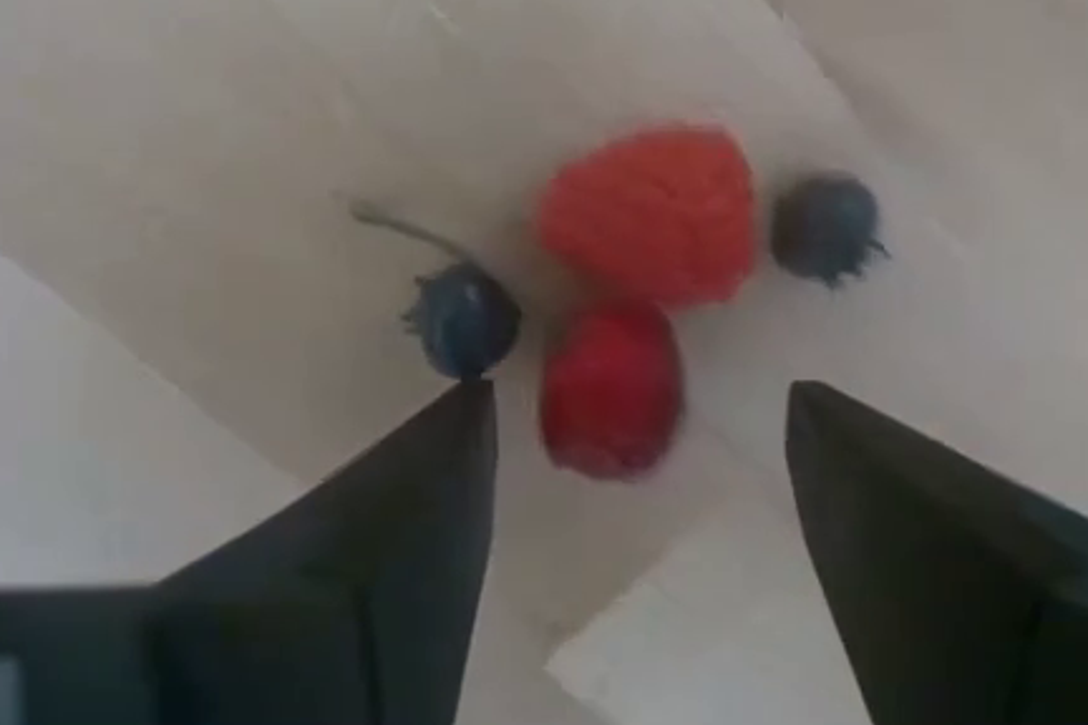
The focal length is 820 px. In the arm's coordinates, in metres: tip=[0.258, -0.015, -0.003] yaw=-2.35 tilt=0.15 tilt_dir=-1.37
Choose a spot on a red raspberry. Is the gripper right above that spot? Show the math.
Red raspberry: pixel (651, 212)
Going straight down, the gripper lands at: (662, 430)
Offset right in the picture ≈ -0.003 m
Offset up in the picture ≈ 0.030 m
Picture right, in the arm's axes = (cos(yaw), sin(yaw)) = (cos(-2.35), sin(-2.35)) = (-0.703, -0.711)
Picture up, in the arm's axes = (-sin(yaw), cos(yaw)) = (0.711, -0.703)
Move = offset right * picture right + offset up * picture up = -0.003 * (-0.703, -0.711) + 0.030 * (0.711, -0.703) = (0.023, -0.019) m
New position = tip + move = (0.258, -0.015) + (0.023, -0.019) = (0.281, -0.034) m
Length of the move = sqrt(0.023^2 + (-0.019)^2) = 0.030 m
Lined up (within 0.02 m)? 0.030 >= 0.02, so no
